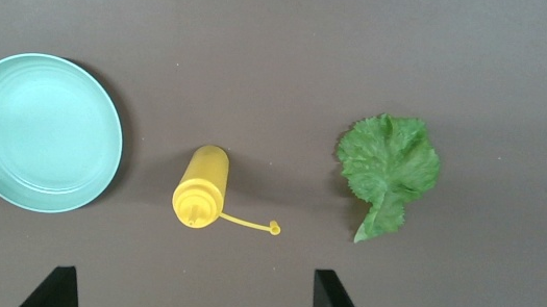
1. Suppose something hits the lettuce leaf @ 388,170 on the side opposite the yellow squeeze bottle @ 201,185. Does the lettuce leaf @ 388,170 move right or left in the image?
left
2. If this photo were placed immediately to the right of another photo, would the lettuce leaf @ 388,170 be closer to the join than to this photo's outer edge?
no
